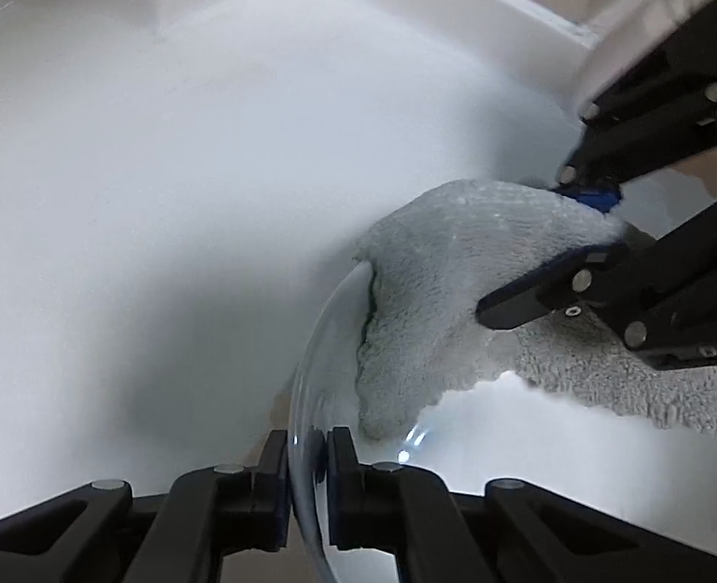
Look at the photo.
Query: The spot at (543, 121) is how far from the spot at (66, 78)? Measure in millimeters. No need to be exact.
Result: around 309 mm
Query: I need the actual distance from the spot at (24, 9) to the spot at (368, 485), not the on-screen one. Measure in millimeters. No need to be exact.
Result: around 439 mm
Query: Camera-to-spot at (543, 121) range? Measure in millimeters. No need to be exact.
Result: around 345 mm
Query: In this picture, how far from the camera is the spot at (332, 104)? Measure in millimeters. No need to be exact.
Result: around 313 mm
